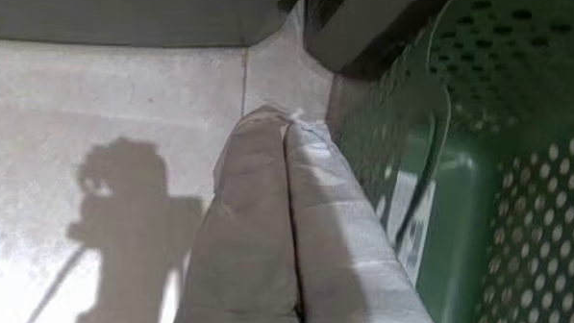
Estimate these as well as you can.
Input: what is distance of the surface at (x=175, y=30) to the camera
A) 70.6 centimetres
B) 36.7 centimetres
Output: A)
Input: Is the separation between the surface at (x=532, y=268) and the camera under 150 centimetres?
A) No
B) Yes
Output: B)
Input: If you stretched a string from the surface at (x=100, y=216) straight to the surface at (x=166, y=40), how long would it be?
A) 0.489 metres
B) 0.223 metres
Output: B)
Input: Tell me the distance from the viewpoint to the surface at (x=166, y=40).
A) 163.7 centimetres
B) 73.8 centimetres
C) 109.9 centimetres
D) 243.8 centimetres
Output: B)
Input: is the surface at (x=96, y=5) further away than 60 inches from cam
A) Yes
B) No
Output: B)
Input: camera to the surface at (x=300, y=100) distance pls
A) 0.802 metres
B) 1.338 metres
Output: A)
